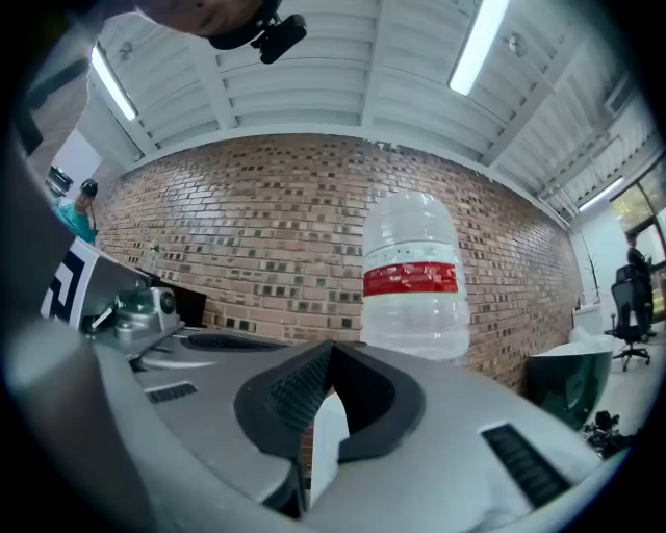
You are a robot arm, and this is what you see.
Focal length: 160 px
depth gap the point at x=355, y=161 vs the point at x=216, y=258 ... 29.8 centimetres.
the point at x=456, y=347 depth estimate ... 20.6 centimetres.
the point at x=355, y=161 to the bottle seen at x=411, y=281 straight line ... 107.8 centimetres.
